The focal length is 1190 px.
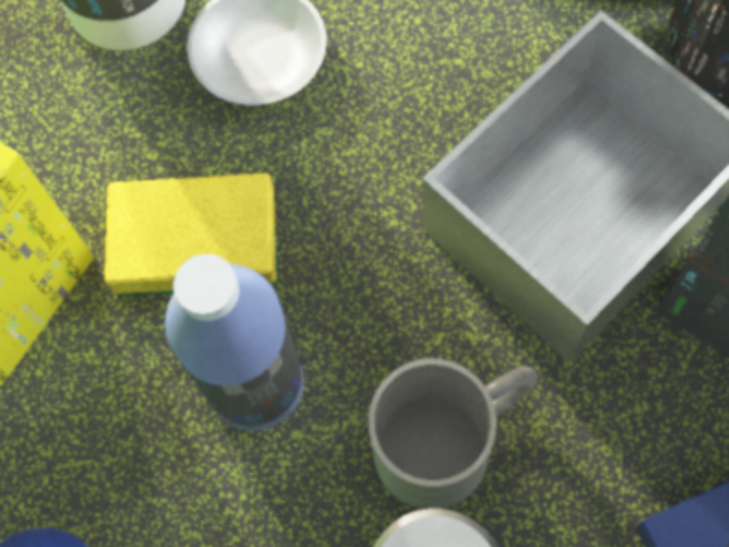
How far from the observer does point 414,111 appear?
0.83m

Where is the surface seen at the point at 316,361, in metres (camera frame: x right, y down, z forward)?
(-0.031, 0.056, 0.777)

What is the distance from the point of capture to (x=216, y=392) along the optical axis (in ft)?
2.21

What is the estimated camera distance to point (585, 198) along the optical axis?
802 millimetres

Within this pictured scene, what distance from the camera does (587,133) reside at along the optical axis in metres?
0.82

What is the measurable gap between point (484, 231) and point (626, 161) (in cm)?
15.6

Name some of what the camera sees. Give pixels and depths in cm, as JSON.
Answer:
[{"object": "mug", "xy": [438, 429], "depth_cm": 75.5}, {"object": "bowl", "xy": [257, 43], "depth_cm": 85.1}]

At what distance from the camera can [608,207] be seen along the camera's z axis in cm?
80.0

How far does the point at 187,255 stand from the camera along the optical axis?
0.77m

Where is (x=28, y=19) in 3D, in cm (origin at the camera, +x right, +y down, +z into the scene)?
(-24.8, -18.7, 87.1)

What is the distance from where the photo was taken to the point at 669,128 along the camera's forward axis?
791 mm

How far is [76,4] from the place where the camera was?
31.79 inches
